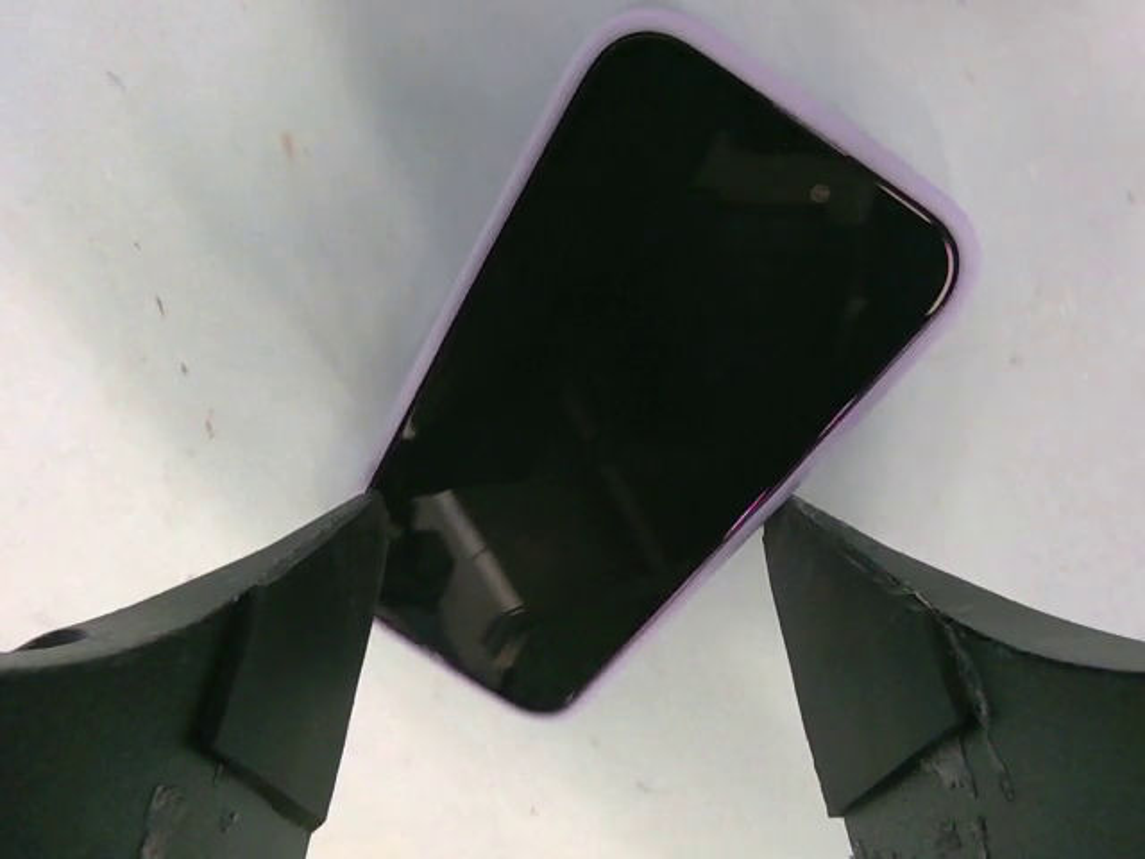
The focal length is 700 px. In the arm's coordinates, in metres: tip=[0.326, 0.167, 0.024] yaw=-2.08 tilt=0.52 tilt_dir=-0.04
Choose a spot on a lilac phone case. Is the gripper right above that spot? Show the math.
Lilac phone case: at (693, 36)
Where the gripper would land: (579, 504)
Offset right in the picture ≈ 0.019 m
Offset up in the picture ≈ 0.089 m
Picture right, in the arm's axes = (cos(yaw), sin(yaw)) = (cos(-2.08), sin(-2.08)) = (-0.487, -0.873)
Picture up, in the arm's axes = (-sin(yaw), cos(yaw)) = (0.873, -0.487)
Move = offset right × picture right + offset up × picture up = 0.019 × (-0.487, -0.873) + 0.089 × (0.873, -0.487) = (0.068, -0.060) m
New position = tip + move = (0.326, 0.167) + (0.068, -0.060) = (0.394, 0.107) m
Distance to move = √(0.068² + (-0.060)²) = 0.091 m
Lined up (within 0.02 m)? 0.091 ≥ 0.02, so no
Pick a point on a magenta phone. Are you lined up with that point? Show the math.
Magenta phone: at (705, 272)
Where the gripper would land: (579, 504)
Offset right in the picture ≈ 0.024 m
Offset up in the picture ≈ 0.051 m
Picture right, in the arm's axes = (cos(yaw), sin(yaw)) = (cos(-2.08), sin(-2.08)) = (-0.487, -0.873)
Picture up, in the arm's axes = (-sin(yaw), cos(yaw)) = (0.873, -0.487)
Move = offset right × picture right + offset up × picture up = 0.024 × (-0.487, -0.873) + 0.051 × (0.873, -0.487) = (0.033, -0.046) m
New position = tip + move = (0.326, 0.167) + (0.033, -0.046) = (0.359, 0.121) m
Distance to move = √(0.033² + (-0.046)²) = 0.057 m
Lined up (within 0.02 m)? 0.057 ≥ 0.02, so no
